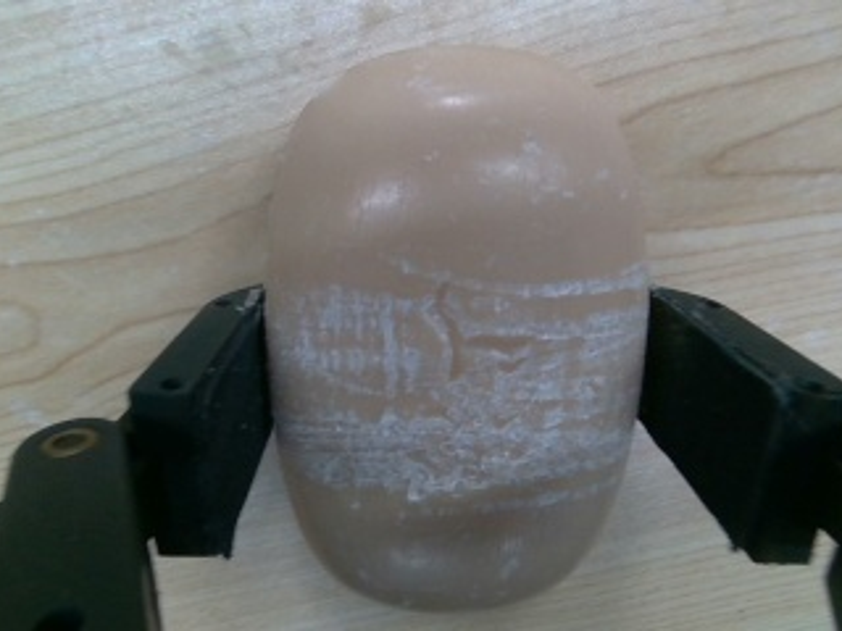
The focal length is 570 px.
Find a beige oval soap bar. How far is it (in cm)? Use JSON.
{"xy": [453, 327], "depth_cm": 7.5}
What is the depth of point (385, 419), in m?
0.077
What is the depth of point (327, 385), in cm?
7.8
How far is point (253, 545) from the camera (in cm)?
11.4
